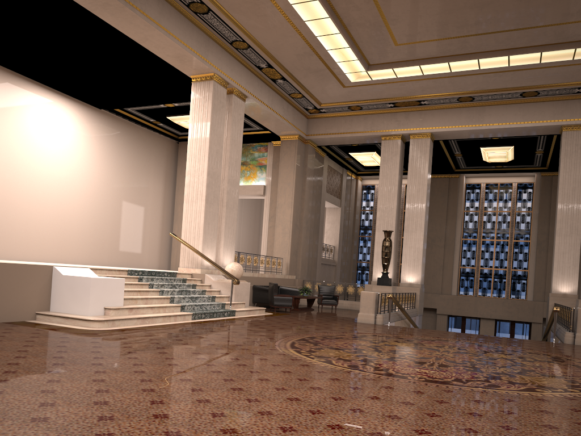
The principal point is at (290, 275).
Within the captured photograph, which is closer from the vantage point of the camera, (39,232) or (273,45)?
(273,45)

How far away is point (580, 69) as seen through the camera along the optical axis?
13.8 meters

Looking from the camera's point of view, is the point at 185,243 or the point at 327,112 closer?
the point at 185,243

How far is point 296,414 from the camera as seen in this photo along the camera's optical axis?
12.7ft

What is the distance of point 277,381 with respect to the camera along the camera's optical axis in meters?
5.01

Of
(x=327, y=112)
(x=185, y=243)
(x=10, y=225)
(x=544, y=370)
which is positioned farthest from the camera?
(x=327, y=112)

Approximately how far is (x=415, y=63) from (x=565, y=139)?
555cm

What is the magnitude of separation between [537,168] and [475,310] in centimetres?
675

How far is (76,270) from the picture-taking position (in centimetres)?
926

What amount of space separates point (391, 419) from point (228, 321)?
24.0 ft

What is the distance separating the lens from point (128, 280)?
35.7 feet

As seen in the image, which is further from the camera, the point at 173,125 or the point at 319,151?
the point at 319,151

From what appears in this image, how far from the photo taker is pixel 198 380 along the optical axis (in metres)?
4.82

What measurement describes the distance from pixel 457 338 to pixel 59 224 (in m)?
12.5

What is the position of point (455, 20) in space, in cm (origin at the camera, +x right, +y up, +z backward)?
(394, 610, -1196)

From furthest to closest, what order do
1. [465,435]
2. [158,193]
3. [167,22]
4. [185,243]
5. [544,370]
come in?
[158,193] → [185,243] → [167,22] → [544,370] → [465,435]

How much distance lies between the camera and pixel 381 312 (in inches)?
641

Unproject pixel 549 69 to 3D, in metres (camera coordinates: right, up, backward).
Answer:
(7.24, 5.75, -13.97)

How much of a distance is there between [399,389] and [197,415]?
224cm

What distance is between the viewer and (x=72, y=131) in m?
16.2

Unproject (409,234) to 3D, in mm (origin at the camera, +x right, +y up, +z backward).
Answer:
(4203, 1430, -17589)

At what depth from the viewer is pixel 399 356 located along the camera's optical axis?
740 cm

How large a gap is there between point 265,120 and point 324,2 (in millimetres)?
6059
